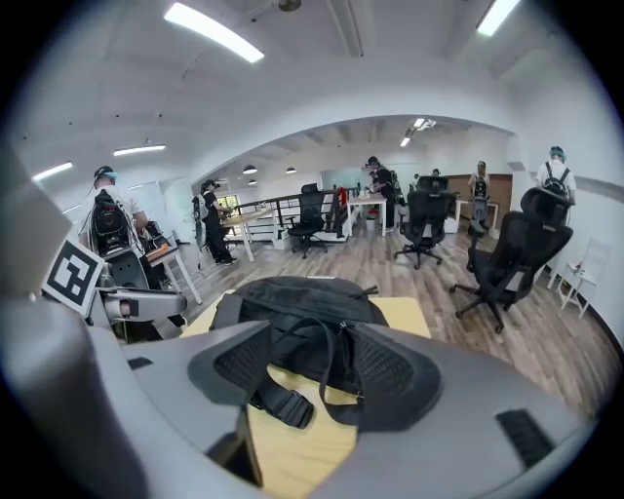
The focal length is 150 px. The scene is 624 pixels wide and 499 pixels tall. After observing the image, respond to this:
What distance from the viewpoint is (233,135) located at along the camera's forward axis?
8.681 ft

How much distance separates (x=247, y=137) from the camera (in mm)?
2594

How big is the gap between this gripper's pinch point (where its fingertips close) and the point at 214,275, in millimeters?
2791

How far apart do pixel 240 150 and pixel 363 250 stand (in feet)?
11.244

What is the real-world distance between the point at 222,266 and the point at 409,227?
315.9cm

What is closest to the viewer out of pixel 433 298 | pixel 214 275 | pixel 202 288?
pixel 433 298

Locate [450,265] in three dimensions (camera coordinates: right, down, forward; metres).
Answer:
(1.913, 0.207, 1.616)

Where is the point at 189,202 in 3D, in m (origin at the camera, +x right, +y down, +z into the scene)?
(-3.940, -1.538, 3.688)

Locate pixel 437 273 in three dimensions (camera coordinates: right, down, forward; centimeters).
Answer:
(156.9, 28.8, 154.6)

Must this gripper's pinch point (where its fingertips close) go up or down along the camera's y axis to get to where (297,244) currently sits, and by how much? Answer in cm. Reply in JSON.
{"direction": "up", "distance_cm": 18.8}

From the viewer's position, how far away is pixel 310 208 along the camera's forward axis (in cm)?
257.9

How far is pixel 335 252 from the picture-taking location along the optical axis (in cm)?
248.0

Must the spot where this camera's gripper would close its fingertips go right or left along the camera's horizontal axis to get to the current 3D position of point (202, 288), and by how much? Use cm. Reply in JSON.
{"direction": "left", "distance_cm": 171.6}

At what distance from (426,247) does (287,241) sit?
243.0 cm

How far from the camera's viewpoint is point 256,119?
2.354 metres

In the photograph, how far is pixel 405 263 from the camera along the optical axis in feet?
6.160

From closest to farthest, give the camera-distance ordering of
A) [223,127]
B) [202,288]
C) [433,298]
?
1. [433,298]
2. [202,288]
3. [223,127]

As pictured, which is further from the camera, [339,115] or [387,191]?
[387,191]

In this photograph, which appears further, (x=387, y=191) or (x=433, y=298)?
(x=387, y=191)

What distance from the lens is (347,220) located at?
131.30 inches

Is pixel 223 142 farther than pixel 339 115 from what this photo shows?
Yes

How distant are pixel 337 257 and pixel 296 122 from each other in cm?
259.7

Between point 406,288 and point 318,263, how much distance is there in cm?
124.6

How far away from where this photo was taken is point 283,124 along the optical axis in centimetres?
228.3

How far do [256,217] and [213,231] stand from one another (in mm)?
829

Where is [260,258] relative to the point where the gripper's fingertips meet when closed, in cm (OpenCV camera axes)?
(-99.5, 9.5, 253.8)

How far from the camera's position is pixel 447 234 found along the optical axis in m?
2.672
